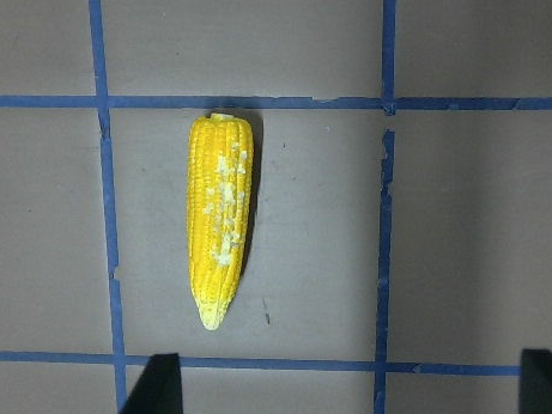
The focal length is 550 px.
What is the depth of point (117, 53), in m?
0.458
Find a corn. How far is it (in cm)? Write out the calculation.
Location: (220, 154)
Edges: (209, 328), (223, 115)
Size in pixels = √((223 - 209)² + (328 - 115)²) = 213 px
Actual size ≈ 18.2 cm
Distance = focal length · actual size / size in pixels = 550 · 18.2 / 213 = 47.0 cm
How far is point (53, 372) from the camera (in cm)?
52.1
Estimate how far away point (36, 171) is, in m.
0.482
